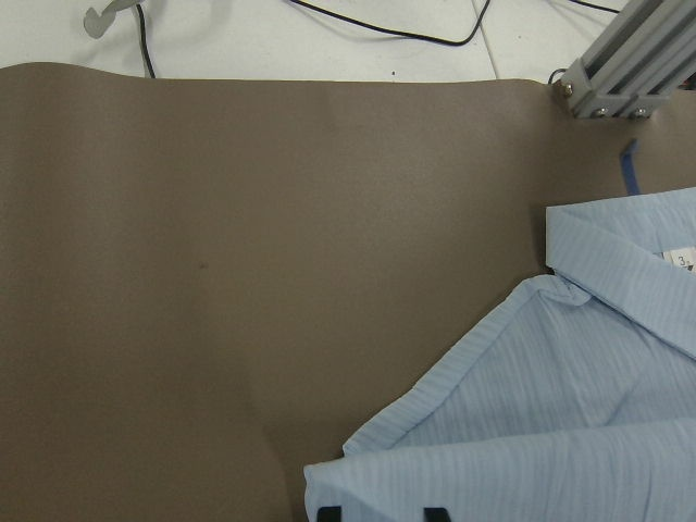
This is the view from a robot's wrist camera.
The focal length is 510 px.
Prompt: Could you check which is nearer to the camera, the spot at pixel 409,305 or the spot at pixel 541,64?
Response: Looking at the spot at pixel 409,305 and the spot at pixel 541,64, what sits nearer the lens is the spot at pixel 409,305.

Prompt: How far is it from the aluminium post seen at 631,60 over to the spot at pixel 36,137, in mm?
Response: From the aluminium post seen at 631,60 to the spot at pixel 36,137 it is 338 millimeters.

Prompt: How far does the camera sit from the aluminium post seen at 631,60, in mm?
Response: The depth of the aluminium post seen at 631,60 is 299 millimeters.

